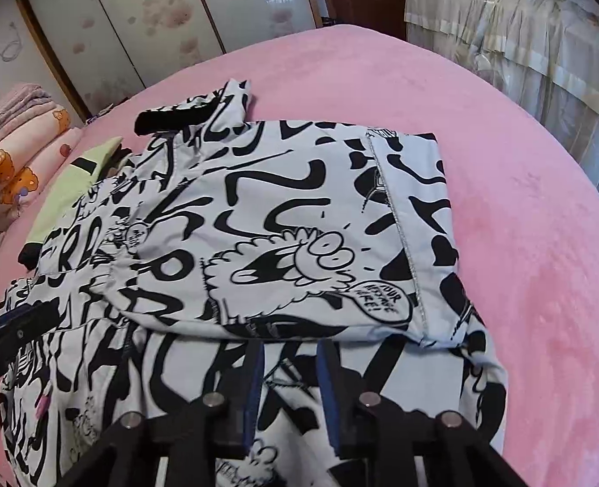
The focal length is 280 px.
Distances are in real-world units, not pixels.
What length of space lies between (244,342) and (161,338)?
81 millimetres

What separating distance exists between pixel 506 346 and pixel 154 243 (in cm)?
35.0

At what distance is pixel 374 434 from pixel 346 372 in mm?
30

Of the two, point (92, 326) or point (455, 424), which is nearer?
point (455, 424)

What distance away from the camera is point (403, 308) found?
0.170 metres

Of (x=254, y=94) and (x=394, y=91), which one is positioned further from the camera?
(x=254, y=94)

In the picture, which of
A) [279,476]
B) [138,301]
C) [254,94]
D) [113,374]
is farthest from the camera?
[254,94]

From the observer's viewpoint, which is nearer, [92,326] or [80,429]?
[80,429]

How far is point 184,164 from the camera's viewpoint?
383mm

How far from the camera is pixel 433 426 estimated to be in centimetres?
6.0

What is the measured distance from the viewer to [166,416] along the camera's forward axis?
0.062 m

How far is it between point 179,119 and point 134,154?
197mm

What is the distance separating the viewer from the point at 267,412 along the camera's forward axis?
145 mm

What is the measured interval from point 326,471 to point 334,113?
1.360ft

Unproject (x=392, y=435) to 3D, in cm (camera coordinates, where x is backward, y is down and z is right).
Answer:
(-5.6, 4.9, 2.5)

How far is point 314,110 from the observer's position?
395 mm

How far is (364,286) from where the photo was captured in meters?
0.190

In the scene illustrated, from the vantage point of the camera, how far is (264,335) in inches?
7.19

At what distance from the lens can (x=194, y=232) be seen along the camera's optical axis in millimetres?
274

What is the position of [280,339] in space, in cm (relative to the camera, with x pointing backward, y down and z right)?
(-18.1, 6.6, -1.3)

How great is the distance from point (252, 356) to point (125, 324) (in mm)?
214

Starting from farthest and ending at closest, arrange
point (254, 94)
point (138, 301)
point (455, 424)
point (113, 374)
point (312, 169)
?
point (254, 94)
point (312, 169)
point (138, 301)
point (113, 374)
point (455, 424)

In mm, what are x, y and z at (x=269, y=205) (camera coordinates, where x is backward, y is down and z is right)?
(-274, -39, -30)
